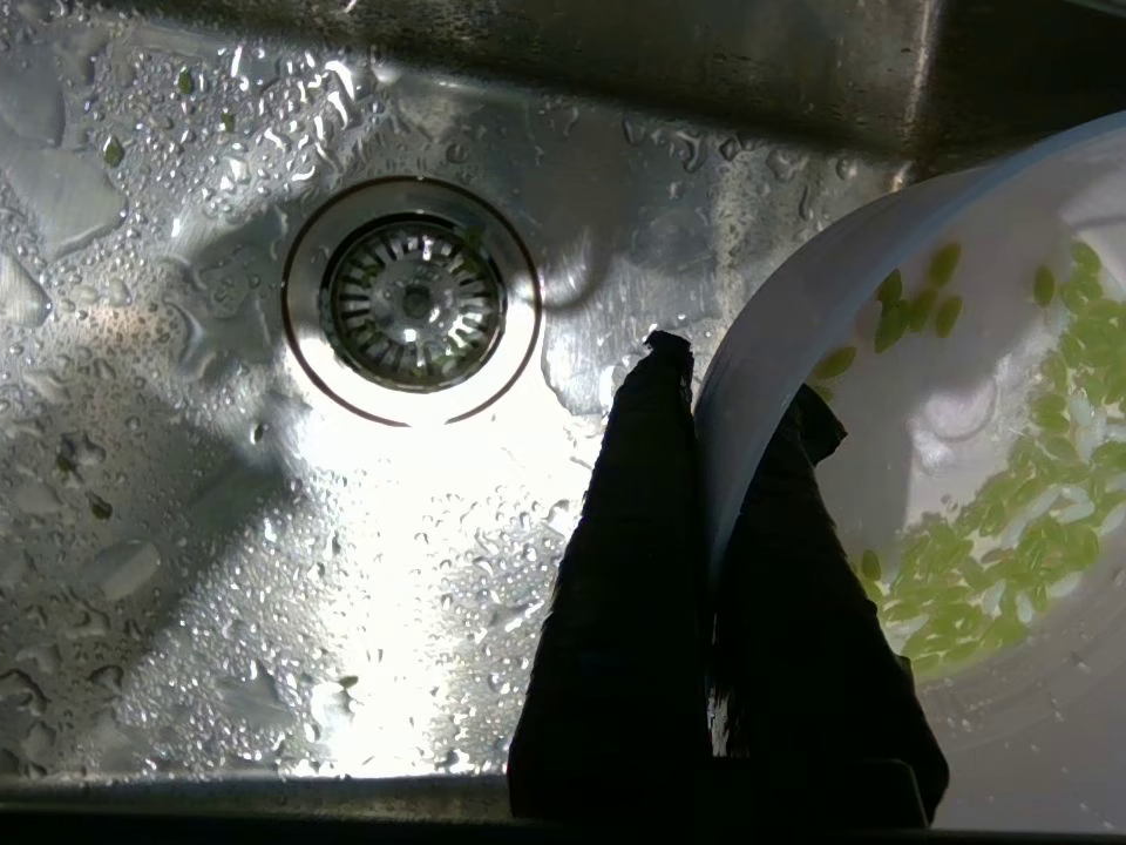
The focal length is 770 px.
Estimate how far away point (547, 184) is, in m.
0.351
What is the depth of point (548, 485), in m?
0.396
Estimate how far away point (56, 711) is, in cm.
38.5
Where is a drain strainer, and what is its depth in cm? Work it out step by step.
Pixel: (413, 306)
Endpoints: (284, 301), (537, 301)
Size in pixels = 537 − 284 = 253 px
Physical size ≈ 11.6 cm
Depth = focal length × physical size / size in pixels = 770 × 11.6 / 253 = 35.3 cm
